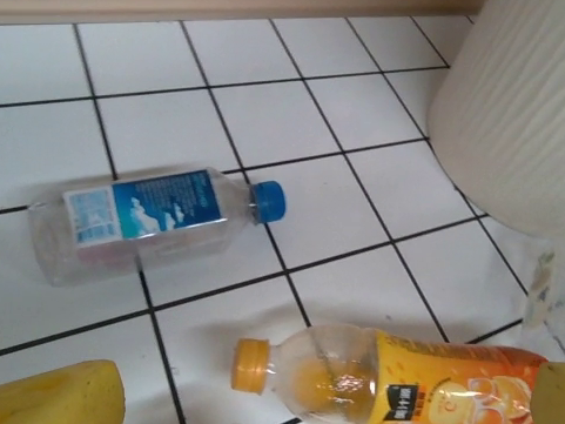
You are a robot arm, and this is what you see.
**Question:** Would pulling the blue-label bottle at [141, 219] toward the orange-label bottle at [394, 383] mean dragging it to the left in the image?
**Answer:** no

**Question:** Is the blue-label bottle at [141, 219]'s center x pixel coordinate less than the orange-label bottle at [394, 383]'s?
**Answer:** yes

